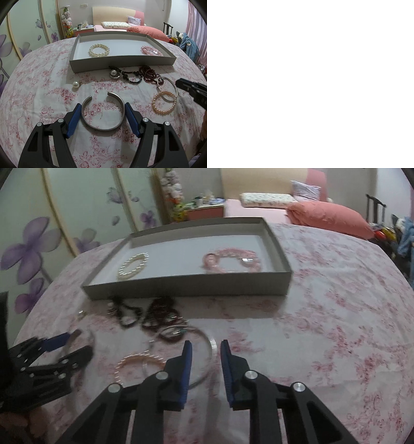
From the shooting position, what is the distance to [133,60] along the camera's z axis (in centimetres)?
16.6

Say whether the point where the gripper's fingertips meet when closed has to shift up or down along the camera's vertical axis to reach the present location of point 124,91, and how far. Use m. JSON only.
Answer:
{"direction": "up", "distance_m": 0.022}

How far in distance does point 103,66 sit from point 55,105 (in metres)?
0.125

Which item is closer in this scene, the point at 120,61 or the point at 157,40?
the point at 120,61

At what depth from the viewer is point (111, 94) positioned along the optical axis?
0.132m

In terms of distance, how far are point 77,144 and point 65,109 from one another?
6.1cm

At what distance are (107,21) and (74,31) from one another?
0.879m

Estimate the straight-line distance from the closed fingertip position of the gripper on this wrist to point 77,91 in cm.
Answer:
5.4

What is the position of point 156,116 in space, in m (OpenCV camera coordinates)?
(0.091, 0.055, 0.106)

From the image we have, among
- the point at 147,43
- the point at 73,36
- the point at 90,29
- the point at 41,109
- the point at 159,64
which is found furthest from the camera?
the point at 73,36

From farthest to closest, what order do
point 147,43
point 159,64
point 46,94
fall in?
point 147,43 > point 159,64 > point 46,94

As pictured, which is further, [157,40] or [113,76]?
[157,40]

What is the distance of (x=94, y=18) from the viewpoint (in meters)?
1.496

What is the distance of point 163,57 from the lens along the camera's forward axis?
166 mm

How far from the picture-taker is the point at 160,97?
128 millimetres

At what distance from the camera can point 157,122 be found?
9.9 centimetres

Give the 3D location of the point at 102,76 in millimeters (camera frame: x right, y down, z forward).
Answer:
(-2, -16, 163)

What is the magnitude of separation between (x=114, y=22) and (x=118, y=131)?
7.038ft

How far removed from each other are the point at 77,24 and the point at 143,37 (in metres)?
2.019

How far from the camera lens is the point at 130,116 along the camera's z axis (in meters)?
0.086

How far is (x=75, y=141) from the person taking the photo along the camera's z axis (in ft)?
0.285

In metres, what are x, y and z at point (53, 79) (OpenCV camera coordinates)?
(-0.116, -0.010, 0.160)

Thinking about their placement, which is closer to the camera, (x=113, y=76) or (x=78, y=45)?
(x=113, y=76)

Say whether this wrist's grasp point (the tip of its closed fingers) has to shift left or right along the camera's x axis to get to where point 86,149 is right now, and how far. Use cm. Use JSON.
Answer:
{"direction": "left", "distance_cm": 2.3}

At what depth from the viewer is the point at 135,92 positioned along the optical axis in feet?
0.453

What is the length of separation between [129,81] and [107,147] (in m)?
0.124

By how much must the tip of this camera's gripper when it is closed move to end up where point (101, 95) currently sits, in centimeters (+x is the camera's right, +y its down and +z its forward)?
(-0.3, -1.5, 0.5)
